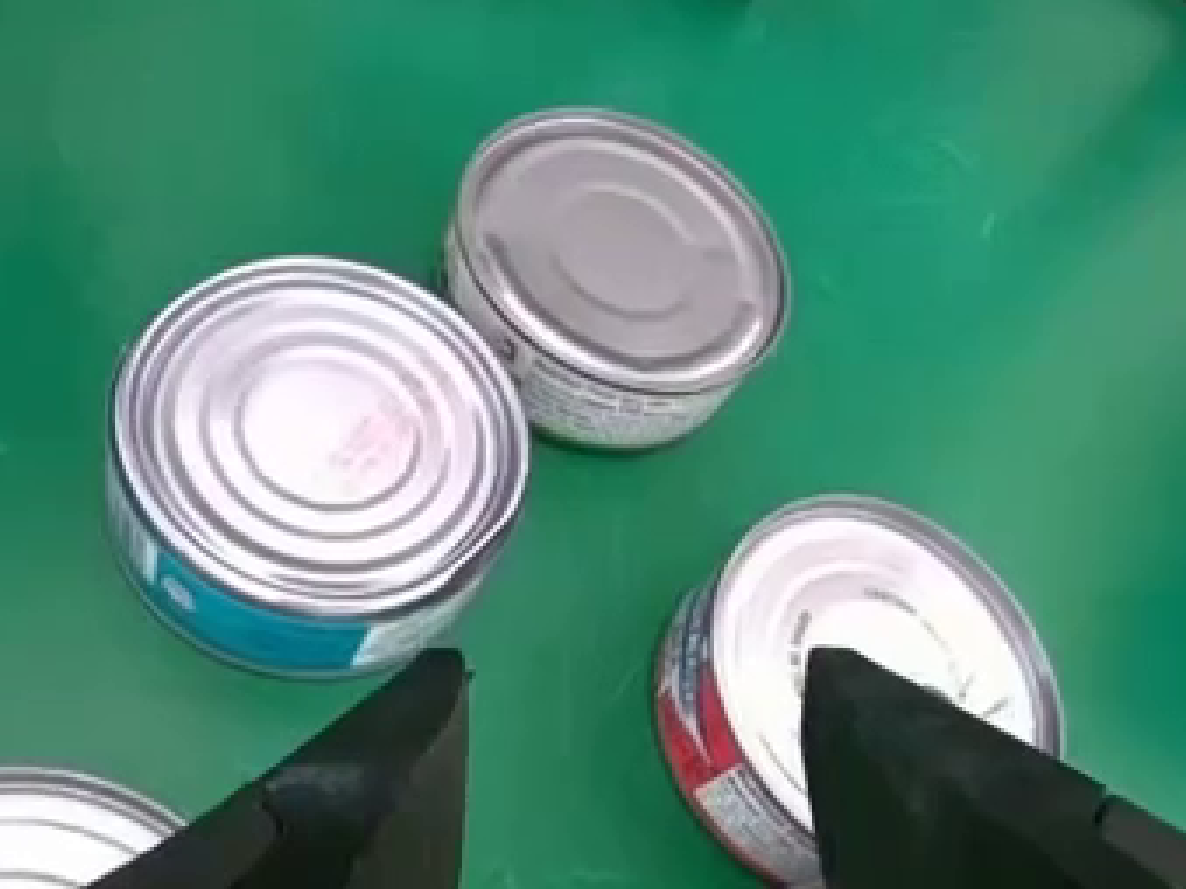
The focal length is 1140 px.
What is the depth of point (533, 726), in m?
0.242
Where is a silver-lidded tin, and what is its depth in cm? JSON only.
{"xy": [617, 246], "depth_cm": 27.5}
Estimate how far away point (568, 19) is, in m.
0.358
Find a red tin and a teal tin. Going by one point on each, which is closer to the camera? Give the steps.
Red tin: pixel (890, 600), depth ≈ 24.6 cm
Teal tin: pixel (320, 460), depth ≈ 21.8 cm
Comparison: 21.8 < 24.6
Answer: teal tin
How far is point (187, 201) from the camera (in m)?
0.277
